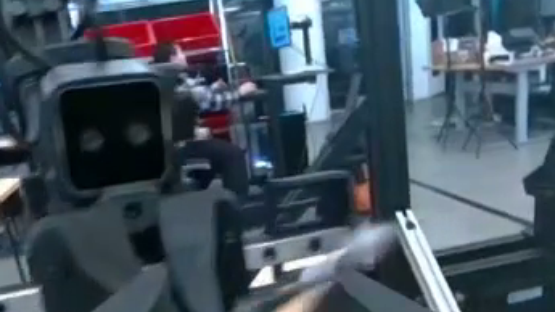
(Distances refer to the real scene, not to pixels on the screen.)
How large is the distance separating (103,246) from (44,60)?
0.13m

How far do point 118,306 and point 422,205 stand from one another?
3.60 metres

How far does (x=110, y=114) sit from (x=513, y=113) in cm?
482.8

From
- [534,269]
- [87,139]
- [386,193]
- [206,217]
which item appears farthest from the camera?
[534,269]

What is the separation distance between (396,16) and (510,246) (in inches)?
13.18

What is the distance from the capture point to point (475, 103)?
4708 mm

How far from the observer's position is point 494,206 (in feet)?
10.70

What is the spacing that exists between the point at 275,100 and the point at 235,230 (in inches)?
141.82

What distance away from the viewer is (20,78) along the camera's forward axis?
0.24 meters

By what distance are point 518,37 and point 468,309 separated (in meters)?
4.51

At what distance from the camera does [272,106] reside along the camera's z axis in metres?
3.75

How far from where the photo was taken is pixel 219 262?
0.545 feet

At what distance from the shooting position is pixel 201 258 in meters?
0.16

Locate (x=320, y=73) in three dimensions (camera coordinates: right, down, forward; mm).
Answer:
(288, -582, 3858)

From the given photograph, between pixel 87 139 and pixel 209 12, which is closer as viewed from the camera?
pixel 87 139

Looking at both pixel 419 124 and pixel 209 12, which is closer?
pixel 209 12

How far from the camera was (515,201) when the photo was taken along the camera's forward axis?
331.7 centimetres

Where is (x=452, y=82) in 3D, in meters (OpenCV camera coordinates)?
(1.457, -0.607, 4.738)

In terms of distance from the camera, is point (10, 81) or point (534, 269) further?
point (534, 269)

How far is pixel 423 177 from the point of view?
394.6 centimetres

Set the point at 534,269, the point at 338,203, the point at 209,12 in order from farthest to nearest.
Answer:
the point at 209,12 > the point at 534,269 > the point at 338,203

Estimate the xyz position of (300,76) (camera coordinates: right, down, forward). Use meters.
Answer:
(0.139, -0.554, 3.794)

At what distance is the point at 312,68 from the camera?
398.8 centimetres
